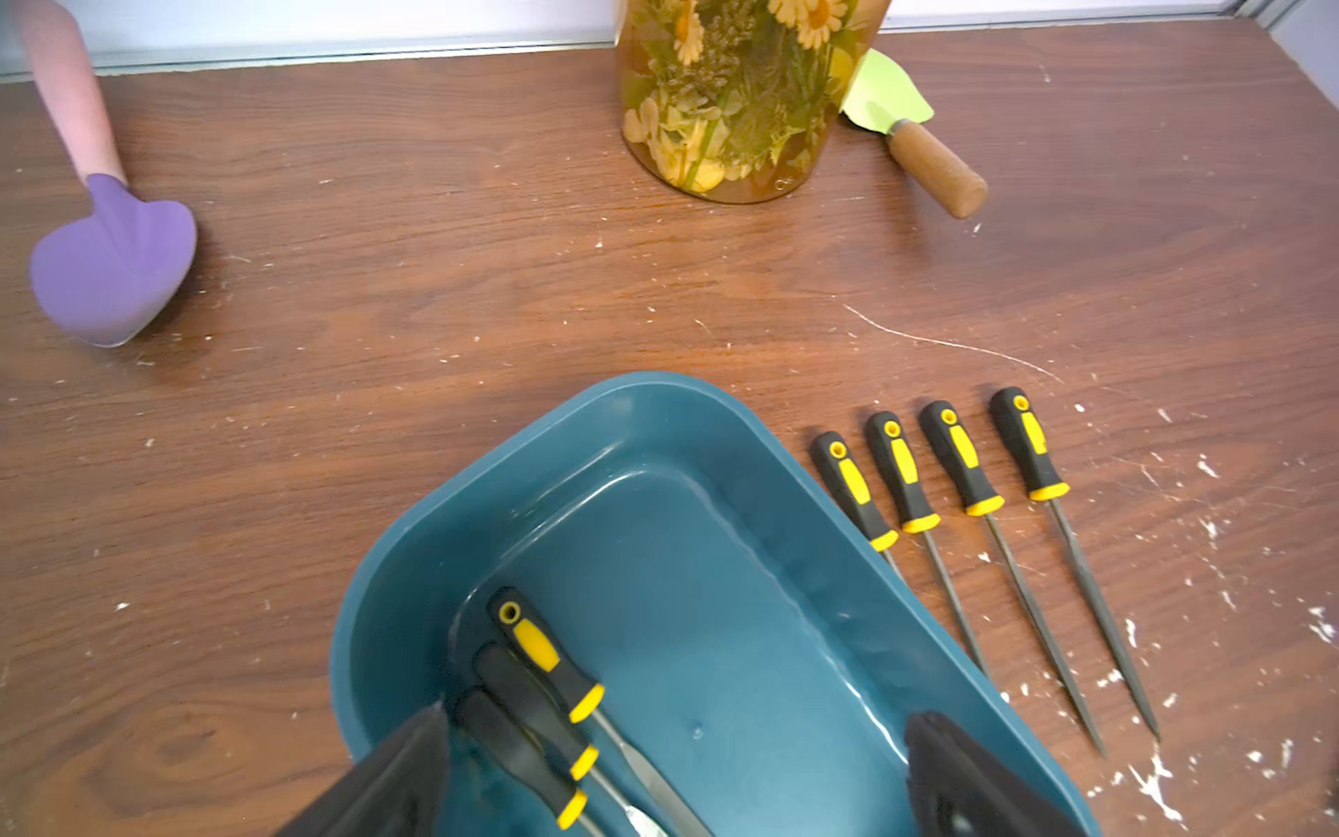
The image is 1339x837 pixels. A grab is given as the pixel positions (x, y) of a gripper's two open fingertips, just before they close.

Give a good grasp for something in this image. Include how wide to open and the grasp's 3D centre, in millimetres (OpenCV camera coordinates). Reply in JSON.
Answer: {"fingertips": [[927, 468], [979, 452]], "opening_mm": 36, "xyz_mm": [158, 4, 262]}

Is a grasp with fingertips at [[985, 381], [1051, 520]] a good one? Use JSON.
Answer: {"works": true}

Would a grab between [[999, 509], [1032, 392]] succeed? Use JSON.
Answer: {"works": false, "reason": "slips"}

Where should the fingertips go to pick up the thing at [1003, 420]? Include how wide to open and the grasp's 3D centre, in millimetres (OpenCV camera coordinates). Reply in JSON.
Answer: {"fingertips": [[988, 386], [1050, 514]], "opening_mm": 75, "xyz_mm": [200, -3, 270]}

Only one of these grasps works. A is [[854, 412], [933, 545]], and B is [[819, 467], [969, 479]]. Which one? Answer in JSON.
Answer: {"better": "A", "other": "blocked"}

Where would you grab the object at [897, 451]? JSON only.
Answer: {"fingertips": [[863, 400], [931, 557]]}

